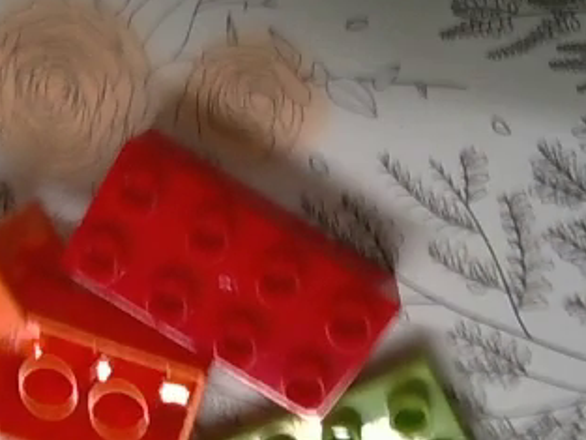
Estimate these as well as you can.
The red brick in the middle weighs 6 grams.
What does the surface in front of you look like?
It is a whitish surface printed with dark line drawings of leafy plants and peach-coloured round flowers.
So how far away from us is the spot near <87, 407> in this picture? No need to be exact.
~153 mm.
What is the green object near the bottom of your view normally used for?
It is a toy brick, normally used for building things by snapping it together with other bricks.
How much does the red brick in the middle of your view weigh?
The red brick in the middle weighs 6 grams.
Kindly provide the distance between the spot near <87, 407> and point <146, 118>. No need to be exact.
~63 mm.
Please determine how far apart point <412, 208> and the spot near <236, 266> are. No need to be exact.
~41 mm.
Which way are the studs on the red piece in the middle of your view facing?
Its studs are facing up, towards the camera.
